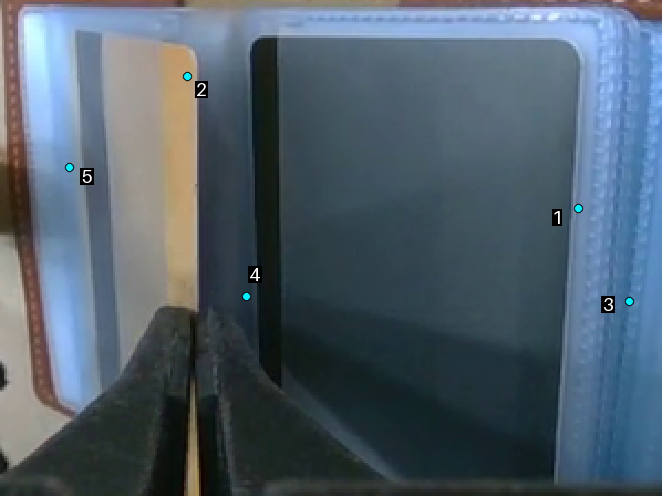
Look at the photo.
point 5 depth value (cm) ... 17.9
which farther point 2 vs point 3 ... point 2
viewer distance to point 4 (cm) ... 15.3
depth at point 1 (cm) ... 11.5
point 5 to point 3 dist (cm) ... 11.2
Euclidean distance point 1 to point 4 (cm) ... 6.0
